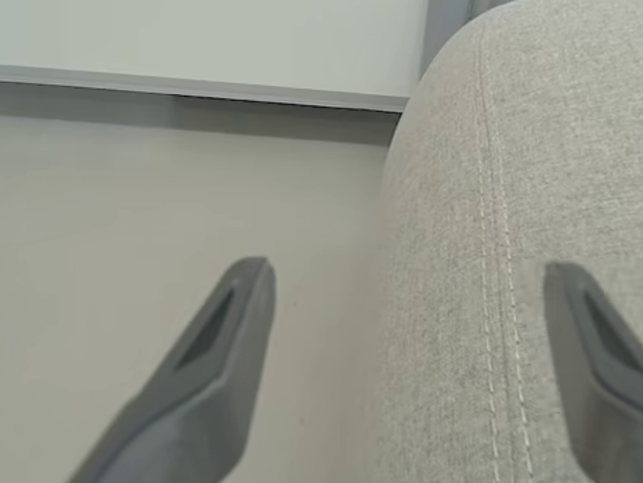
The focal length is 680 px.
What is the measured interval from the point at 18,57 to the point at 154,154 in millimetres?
178

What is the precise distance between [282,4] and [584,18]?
17.50 inches

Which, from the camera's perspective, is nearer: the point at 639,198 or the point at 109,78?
the point at 639,198

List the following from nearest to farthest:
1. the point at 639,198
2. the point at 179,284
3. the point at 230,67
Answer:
the point at 639,198 < the point at 179,284 < the point at 230,67

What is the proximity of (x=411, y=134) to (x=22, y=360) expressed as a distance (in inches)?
16.12

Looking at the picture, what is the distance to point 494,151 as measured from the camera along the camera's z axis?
258 mm

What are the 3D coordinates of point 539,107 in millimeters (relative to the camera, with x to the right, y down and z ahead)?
(87, -54, 264)

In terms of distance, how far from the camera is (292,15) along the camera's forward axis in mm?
707

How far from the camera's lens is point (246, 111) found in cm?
85.8

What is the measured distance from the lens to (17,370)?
579mm

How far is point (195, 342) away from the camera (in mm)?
92

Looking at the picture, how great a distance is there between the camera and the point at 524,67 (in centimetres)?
29.2

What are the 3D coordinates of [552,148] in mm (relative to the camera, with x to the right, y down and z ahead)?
(85, -34, 242)

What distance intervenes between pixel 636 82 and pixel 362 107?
53.1 centimetres

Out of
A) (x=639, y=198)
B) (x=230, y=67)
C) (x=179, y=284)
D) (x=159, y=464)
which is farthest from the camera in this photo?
(x=230, y=67)

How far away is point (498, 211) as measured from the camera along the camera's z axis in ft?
0.76

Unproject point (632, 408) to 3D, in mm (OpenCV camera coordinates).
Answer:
(36, 20, 77)

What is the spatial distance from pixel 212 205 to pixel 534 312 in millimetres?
567

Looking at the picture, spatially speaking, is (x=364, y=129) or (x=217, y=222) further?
(x=364, y=129)

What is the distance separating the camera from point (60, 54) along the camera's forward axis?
30.00 inches

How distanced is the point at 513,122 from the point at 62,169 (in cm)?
62.1

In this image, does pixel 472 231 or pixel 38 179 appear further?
pixel 38 179

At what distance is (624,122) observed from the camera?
0.24 metres
